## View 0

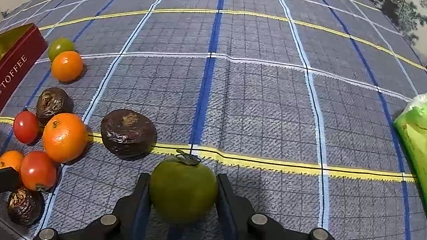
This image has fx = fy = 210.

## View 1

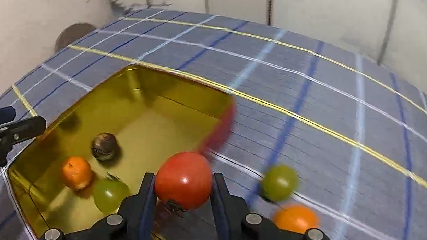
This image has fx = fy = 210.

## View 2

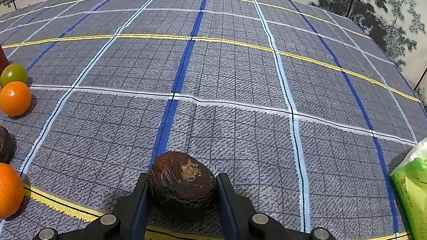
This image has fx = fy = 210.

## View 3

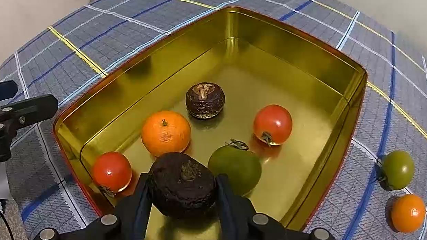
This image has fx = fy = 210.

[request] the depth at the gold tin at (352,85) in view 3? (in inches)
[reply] 6.3 inches
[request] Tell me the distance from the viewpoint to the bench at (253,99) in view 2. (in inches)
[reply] 6.9 inches
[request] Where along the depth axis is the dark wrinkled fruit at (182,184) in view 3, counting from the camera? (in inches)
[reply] 4.0 inches
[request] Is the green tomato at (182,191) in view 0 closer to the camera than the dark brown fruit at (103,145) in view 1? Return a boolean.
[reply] True
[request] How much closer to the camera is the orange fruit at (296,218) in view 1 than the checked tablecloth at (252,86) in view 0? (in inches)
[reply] 1.6 inches
